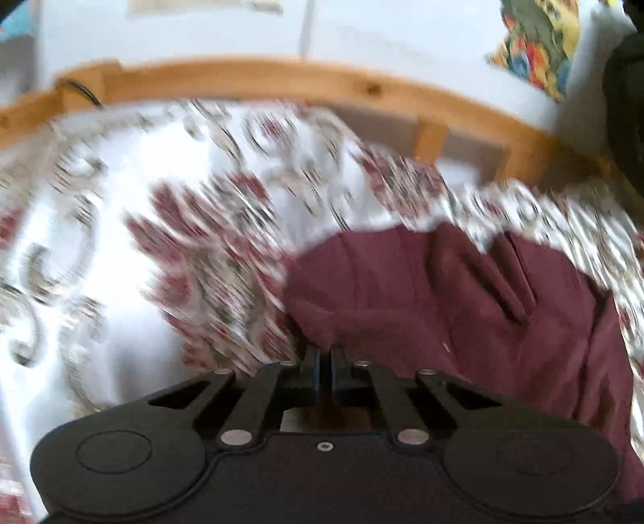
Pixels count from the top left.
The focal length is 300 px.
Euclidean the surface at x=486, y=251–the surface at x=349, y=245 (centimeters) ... 18.2
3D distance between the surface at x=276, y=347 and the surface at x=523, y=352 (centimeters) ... 21.8
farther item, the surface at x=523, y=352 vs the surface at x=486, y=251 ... surface at x=486, y=251
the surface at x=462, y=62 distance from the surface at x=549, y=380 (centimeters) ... 49.0
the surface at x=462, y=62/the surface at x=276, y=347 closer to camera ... surface at x=276, y=347
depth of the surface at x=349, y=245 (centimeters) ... 27.5
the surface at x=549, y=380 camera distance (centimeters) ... 20.3
